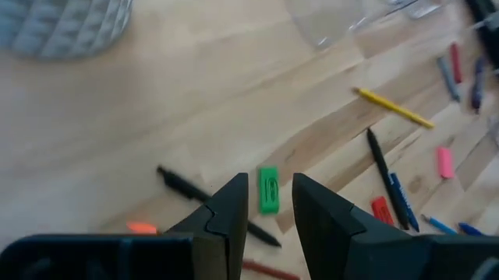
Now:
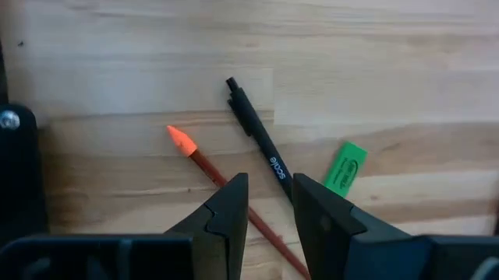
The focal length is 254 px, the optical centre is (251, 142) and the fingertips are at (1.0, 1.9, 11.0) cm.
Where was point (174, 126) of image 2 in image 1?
[131, 222]
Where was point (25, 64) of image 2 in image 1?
out of view
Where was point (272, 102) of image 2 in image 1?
[196, 168]
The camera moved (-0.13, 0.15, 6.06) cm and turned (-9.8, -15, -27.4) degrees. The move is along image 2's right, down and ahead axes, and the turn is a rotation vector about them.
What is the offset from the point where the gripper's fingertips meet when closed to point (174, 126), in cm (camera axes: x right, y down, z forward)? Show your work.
In image 1: (131, 222)
Lens distortion: small, but the point shifts too little to triangulate reliably
Depth ≈ 17.6 cm
Right of the camera = (x − centre x) × depth / focal length = (174 − 251) × 17.6 / 254 = -5.3 cm
Down from the camera = (y − centre y) × depth / focal length = (126 − 142) × 17.6 / 254 = -1.1 cm
Offset = (right, down, depth) − fingertips = (-5.3, -1.1, 17.6) − (1.0, 1.9, 11.0) = (-6.3, -3.0, 6.6) cm
Would the fingertips close on that exact spot? no
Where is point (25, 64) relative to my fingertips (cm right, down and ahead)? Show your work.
In image 1: out of view, so can't triangulate
Depth ≈ 15.6 cm
Right of the camera ≈ -14.1 cm
Down from the camera ≈ -4.9 cm
Offset = (right, down, depth) − fingertips = (-14.1, -4.9, 15.6) − (1.0, 1.9, 11.0) = (-15.1, -6.8, 4.6) cm
Would the fingertips close on that exact spot? no
